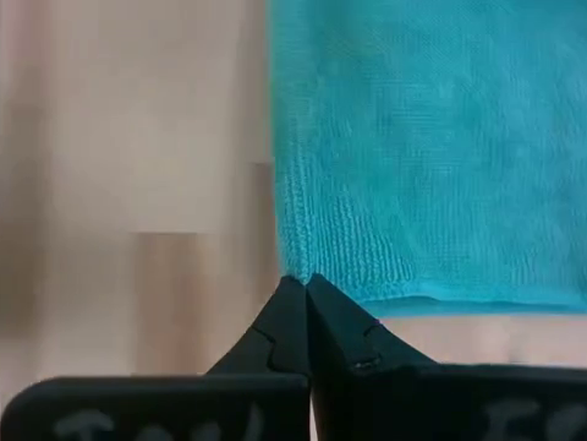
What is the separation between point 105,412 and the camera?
0.110 feet

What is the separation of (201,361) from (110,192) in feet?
0.228

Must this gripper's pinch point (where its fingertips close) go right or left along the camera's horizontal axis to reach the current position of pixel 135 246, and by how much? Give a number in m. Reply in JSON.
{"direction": "left", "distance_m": 0.058}

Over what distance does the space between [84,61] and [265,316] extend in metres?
0.122

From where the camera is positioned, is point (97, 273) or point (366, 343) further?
point (97, 273)

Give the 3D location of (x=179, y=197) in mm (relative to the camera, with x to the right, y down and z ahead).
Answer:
(-42, -8, 142)

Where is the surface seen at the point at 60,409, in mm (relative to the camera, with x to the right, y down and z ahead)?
(-21, 17, 33)

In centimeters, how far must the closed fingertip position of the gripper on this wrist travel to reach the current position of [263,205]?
4.6

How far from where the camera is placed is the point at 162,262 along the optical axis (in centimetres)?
14.1

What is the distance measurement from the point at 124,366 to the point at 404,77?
0.149 meters

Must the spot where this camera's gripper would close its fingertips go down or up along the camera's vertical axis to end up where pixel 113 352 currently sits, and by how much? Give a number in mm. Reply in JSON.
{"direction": "down", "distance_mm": 28}

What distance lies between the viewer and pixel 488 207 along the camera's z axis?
158 millimetres

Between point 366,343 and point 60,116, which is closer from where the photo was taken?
point 366,343

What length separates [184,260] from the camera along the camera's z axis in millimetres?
142

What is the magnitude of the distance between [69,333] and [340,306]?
0.105 metres

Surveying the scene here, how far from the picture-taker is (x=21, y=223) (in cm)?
13.4

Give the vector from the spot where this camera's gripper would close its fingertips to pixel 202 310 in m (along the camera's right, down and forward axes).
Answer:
(-0.033, 0.014, 0.032)

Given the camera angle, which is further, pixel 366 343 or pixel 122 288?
pixel 122 288

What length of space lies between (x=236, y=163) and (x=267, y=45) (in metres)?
0.046

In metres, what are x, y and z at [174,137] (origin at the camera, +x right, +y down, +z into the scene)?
(-0.044, -0.030, 0.143)

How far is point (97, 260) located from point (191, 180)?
45mm

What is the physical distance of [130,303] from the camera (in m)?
0.138

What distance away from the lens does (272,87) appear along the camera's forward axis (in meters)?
0.149

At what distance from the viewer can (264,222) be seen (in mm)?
147

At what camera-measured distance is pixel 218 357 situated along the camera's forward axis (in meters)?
0.142
